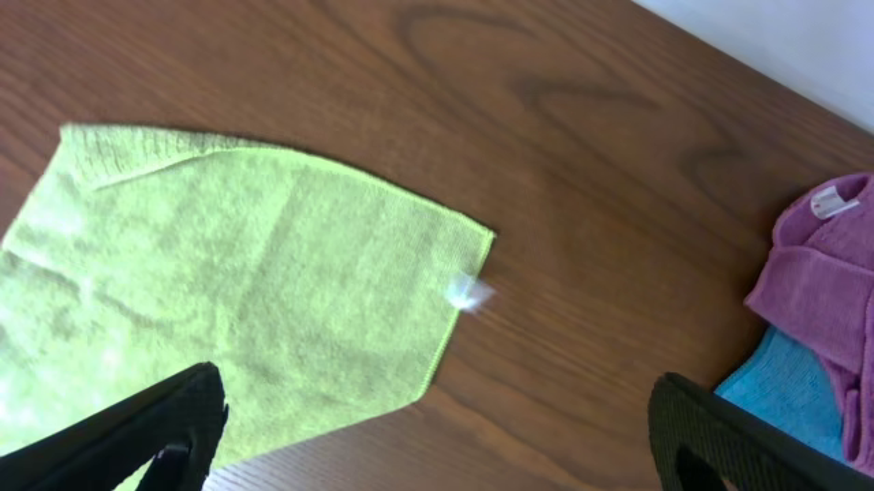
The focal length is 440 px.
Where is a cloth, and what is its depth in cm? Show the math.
Pixel: (205, 247)
Opposite edges: (234, 459), (252, 142)
Size in pixels = √((252 - 234)² + (459 - 142)²) = 318 px
True size ≈ 22.0 cm
Depth = focal length × true size / size in pixels = 440 × 22.0 / 318 = 30.4 cm
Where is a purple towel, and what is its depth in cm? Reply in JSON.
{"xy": [814, 288], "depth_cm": 30.9}
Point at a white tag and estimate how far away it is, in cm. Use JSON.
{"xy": [826, 202], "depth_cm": 32.0}
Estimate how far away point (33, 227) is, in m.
0.305
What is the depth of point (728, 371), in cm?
32.0
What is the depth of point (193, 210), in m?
0.310
